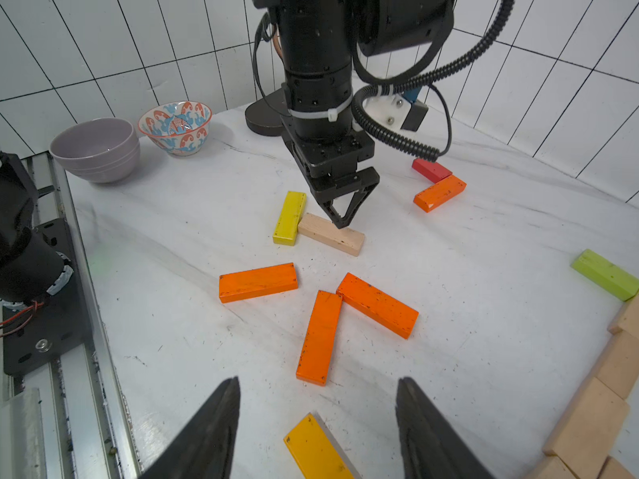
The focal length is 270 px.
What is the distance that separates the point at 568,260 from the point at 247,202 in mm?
456

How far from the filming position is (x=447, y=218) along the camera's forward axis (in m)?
0.403

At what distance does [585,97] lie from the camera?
0.437 meters

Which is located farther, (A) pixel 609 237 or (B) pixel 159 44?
(B) pixel 159 44

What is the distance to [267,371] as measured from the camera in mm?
267

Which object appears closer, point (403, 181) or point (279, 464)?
point (279, 464)

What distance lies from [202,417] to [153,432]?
8.86 inches

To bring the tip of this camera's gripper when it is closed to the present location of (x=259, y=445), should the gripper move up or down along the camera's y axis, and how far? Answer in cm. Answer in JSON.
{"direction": "down", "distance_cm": 11.5}

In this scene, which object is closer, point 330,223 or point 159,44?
point 330,223

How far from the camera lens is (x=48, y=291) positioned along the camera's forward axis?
0.293 meters

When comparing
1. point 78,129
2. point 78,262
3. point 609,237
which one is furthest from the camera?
point 78,129

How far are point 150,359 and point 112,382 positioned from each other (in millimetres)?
36

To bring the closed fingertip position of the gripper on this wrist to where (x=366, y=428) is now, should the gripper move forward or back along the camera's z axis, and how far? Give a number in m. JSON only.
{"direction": "forward", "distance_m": 0.145}

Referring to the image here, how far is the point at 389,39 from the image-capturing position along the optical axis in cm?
20.7

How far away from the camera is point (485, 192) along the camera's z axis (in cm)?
44.3

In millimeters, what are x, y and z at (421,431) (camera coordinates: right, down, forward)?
(28, 49, 74)

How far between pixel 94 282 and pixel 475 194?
55.4cm

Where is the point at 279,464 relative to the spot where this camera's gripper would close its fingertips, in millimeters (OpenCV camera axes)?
(-33, 124, 128)

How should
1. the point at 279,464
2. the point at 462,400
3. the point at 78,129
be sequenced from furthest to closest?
1. the point at 78,129
2. the point at 462,400
3. the point at 279,464

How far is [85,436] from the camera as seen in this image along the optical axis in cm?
23.0

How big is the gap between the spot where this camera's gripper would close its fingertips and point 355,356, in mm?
197

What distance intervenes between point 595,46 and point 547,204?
0.744ft

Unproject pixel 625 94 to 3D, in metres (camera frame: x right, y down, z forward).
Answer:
(0.456, -0.202, 0.403)

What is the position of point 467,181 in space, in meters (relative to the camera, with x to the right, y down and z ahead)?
(0.253, -0.092, 0.459)

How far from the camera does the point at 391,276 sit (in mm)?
339

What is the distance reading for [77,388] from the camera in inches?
9.95

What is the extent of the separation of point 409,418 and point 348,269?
26.3cm
